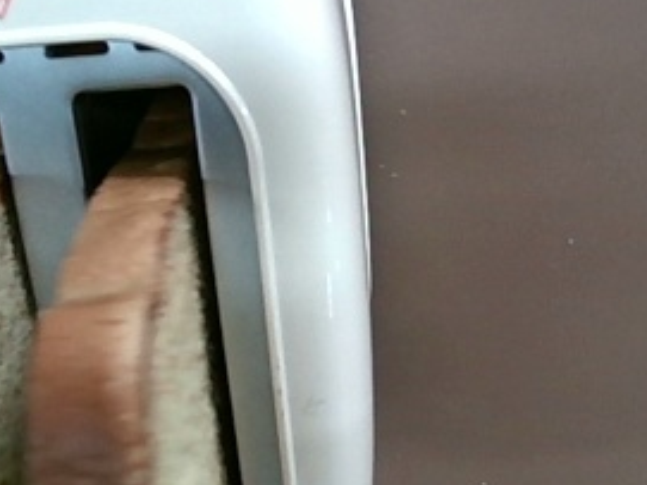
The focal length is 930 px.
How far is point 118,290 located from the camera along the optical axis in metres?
0.161

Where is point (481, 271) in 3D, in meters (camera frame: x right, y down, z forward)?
(0.065, 0.011, 0.378)

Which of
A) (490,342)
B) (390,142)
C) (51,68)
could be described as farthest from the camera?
(490,342)

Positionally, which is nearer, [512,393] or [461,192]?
[461,192]

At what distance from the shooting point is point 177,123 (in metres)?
0.218

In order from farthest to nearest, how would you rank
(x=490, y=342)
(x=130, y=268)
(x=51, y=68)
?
(x=490, y=342) > (x=51, y=68) > (x=130, y=268)

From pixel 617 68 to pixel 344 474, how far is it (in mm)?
207

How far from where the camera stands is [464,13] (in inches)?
13.55

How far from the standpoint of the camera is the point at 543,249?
0.375 meters

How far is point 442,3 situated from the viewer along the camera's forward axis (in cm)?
34.3

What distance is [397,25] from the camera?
0.346 m

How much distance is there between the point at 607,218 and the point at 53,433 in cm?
27.6

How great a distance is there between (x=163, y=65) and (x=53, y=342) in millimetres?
66

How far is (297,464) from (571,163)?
196 mm

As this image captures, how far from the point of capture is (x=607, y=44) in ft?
1.140

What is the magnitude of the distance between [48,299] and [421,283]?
7.76 inches

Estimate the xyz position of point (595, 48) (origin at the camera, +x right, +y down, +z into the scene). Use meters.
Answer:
(0.105, -0.075, 0.348)

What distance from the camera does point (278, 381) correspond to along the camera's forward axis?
212mm

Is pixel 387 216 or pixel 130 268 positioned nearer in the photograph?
pixel 130 268

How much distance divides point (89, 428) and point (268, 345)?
0.226 feet

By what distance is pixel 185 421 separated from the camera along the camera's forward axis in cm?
17.9

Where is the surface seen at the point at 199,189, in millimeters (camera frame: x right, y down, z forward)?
(-28, -12, 210)

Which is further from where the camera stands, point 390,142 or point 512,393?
point 512,393
